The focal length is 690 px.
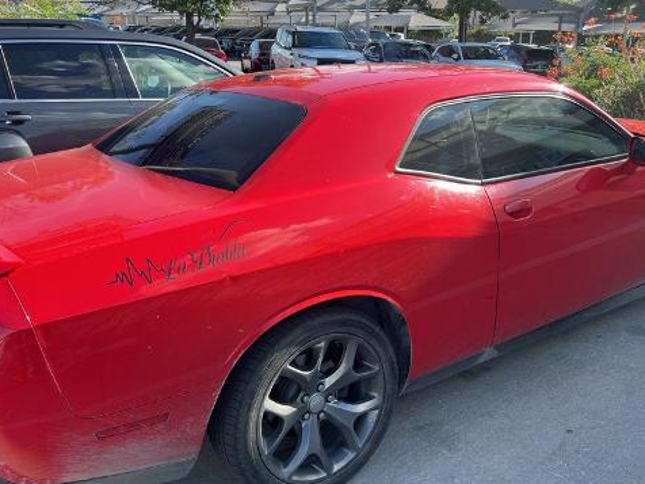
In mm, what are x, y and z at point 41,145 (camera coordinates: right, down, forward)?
(-2125, -726, 5278)

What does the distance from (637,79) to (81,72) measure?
19.6 ft

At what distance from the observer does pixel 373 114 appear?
2.80m

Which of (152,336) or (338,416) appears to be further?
(338,416)

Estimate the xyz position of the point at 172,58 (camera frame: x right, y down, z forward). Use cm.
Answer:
(-129, -158, 601)

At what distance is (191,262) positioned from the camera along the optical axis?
2181mm

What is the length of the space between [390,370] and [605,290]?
1524 mm

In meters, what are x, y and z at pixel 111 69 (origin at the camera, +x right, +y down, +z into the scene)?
(-1.71, -1.40, 5.67)

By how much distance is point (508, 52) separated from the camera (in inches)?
888

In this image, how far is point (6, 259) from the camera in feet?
6.57

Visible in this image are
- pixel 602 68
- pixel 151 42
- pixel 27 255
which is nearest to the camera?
pixel 27 255

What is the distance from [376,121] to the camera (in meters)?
2.79

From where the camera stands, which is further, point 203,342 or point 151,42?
point 151,42

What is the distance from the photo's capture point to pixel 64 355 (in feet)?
6.47

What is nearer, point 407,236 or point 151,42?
point 407,236

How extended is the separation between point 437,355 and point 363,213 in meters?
0.77

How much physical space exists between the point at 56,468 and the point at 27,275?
598mm

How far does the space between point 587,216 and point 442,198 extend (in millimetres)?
940

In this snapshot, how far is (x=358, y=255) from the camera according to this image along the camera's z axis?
8.25 feet

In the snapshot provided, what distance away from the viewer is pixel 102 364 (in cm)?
203

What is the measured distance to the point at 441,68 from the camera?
3.39 m

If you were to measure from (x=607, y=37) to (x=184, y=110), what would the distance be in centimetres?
1011

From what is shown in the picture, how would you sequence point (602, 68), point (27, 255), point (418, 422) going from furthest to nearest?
1. point (602, 68)
2. point (418, 422)
3. point (27, 255)
